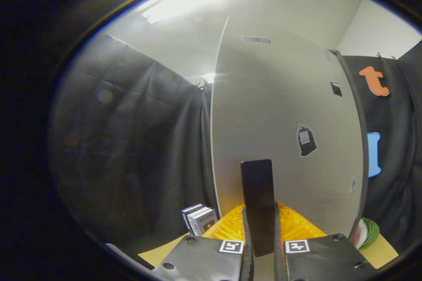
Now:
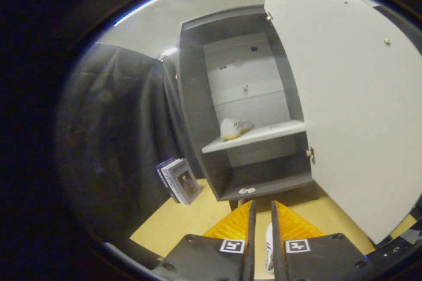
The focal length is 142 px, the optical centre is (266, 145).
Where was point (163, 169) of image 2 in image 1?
[189, 215]
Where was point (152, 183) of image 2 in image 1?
[173, 218]
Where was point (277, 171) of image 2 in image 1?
hidden
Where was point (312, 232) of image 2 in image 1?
on the gripper
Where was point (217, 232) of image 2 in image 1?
on the gripper
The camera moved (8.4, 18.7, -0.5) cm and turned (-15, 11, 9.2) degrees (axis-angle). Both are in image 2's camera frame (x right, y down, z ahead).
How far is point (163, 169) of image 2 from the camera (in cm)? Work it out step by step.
Same point in image 1: (189, 215)
Lens distortion: too large to triangulate
Estimated depth: about 54.1 cm
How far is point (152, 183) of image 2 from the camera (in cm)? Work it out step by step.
Same point in image 1: (173, 218)
Lens distortion: too large to triangulate
Estimated depth: about 65.6 cm
